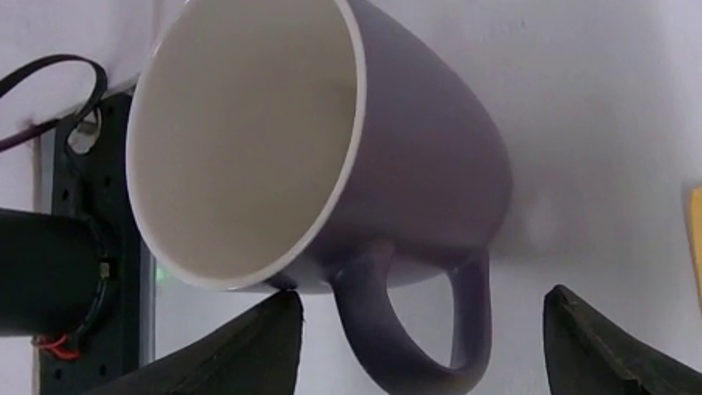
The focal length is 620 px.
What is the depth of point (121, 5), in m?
0.36
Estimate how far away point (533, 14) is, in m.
0.22
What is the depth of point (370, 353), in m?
0.14
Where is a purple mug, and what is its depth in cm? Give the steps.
Position in the image: (309, 153)
Edges: (147, 67), (487, 254)
Size in the image = sqrt((487 - 147)**2 + (254 - 67)**2) = 388 px
Actual size ~ 11.5 cm
Distance from the camera = focal length * actual size / size in the image = 620 * 11.5 / 388 = 18.4 cm
